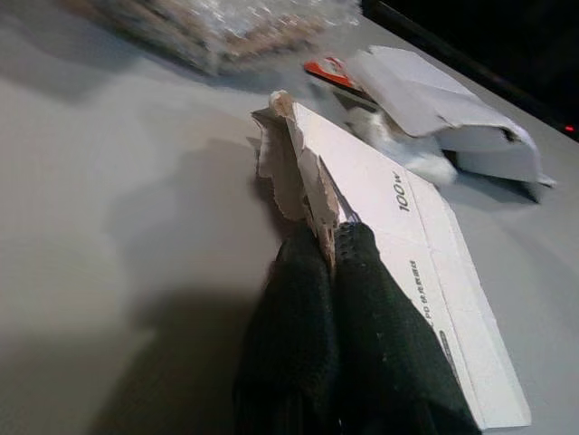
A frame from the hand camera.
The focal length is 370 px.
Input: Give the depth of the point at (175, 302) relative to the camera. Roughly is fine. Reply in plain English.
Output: Its depth is about 10 cm.
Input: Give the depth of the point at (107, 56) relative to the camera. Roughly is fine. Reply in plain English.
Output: Its depth is about 16 cm.
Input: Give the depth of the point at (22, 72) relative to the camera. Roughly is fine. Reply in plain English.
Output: Its depth is about 13 cm.
